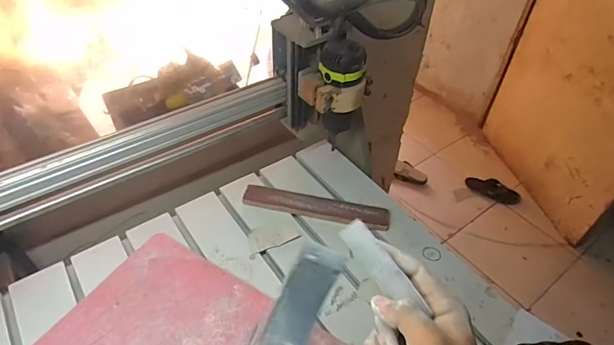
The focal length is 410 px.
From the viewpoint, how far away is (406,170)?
1.990m

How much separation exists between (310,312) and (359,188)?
0.579m

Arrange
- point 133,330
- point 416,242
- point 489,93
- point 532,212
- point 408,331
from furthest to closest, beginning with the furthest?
1. point 489,93
2. point 532,212
3. point 416,242
4. point 133,330
5. point 408,331

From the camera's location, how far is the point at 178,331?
2.204ft

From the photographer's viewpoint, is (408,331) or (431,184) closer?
(408,331)

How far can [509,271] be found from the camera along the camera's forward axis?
1.662 m

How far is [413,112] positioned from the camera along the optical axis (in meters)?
2.177

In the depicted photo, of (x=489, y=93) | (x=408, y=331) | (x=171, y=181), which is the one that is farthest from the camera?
(x=489, y=93)

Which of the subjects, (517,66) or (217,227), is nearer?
(217,227)

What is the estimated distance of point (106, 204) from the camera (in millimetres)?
992

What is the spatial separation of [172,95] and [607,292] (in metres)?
1.710

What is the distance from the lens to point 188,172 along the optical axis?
3.589 feet

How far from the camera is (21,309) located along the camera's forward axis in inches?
27.35

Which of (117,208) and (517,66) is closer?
(117,208)

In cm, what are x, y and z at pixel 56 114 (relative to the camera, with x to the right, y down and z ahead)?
(-63.5, -14.7, 104.4)

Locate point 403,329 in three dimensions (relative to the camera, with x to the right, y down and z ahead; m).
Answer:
(0.069, 0.113, 0.296)

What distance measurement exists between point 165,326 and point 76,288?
19.0 centimetres

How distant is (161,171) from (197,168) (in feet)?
0.301

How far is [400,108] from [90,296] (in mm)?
1159

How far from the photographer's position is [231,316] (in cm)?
69.1

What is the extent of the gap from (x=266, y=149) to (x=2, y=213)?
619 mm

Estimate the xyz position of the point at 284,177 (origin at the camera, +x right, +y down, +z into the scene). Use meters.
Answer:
(-0.051, 0.010, 0.930)

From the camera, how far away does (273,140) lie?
111.6 cm
